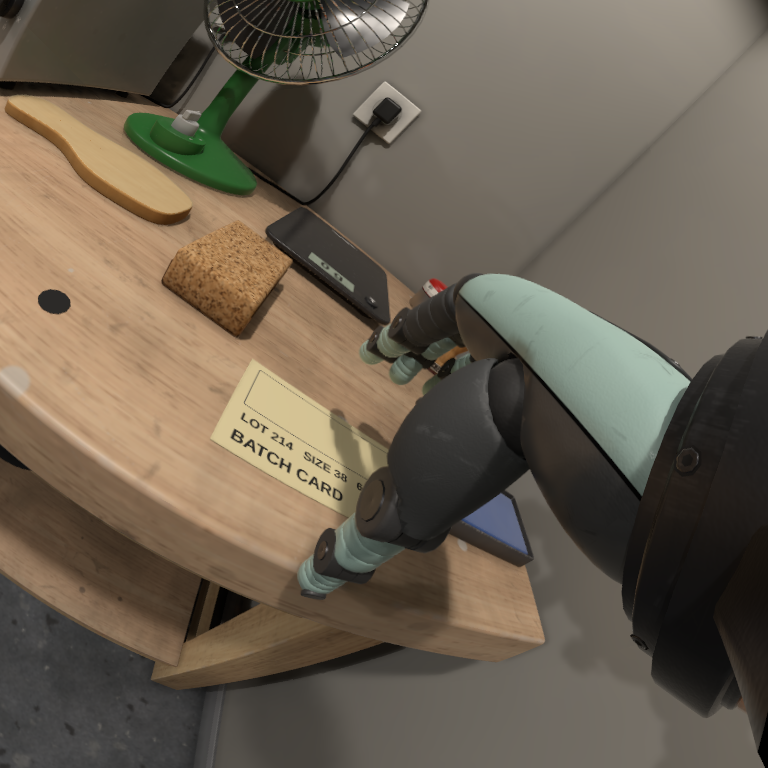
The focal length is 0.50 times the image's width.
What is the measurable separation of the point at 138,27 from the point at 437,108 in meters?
0.491

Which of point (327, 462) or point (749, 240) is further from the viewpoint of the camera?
point (749, 240)

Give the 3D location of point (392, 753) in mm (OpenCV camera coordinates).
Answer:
(9, 410, 284)

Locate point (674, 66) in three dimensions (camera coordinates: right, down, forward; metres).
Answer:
(0.604, -0.660, 0.428)

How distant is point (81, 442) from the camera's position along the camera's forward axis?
11.2 cm

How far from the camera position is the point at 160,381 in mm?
162

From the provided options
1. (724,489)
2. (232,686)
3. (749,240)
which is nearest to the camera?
(724,489)

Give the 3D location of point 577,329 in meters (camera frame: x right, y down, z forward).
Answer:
(0.038, -0.011, 0.068)

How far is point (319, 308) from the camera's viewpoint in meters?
0.352

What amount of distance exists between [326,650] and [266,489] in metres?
0.275

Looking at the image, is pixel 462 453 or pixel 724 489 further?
pixel 462 453

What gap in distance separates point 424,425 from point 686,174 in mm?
689

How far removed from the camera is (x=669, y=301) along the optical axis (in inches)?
14.35

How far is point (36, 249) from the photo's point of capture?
13.9 centimetres

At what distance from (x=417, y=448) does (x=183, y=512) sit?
10.4 cm

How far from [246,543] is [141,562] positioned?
26.54 inches

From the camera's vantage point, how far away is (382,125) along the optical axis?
545 millimetres

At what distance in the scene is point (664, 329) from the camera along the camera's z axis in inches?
13.95

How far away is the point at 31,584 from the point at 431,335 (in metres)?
0.755

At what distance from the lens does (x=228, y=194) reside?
0.395 m

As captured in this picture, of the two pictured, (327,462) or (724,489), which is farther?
(327,462)

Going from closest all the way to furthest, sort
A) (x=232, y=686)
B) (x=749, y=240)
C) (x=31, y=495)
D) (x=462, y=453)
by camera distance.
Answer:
(x=462, y=453) < (x=749, y=240) < (x=31, y=495) < (x=232, y=686)

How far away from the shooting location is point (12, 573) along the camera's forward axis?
14.54 inches
